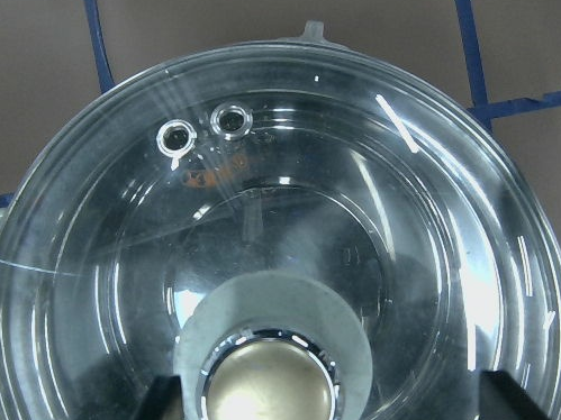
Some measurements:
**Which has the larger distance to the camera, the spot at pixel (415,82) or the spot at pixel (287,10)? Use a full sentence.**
Seen from the camera, of the spot at pixel (415,82) and the spot at pixel (287,10) the further one is the spot at pixel (287,10).

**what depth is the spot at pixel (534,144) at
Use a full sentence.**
From where the picture was taken, the spot at pixel (534,144) is about 0.342m away.

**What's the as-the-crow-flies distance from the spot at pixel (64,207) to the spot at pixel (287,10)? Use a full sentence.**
From the spot at pixel (64,207) to the spot at pixel (287,10) it is 0.202m.

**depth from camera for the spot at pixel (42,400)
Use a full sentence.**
Seen from the camera, the spot at pixel (42,400) lies at a depth of 0.219m.

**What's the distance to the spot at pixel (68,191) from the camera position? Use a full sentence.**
The photo places the spot at pixel (68,191) at a depth of 0.215m.

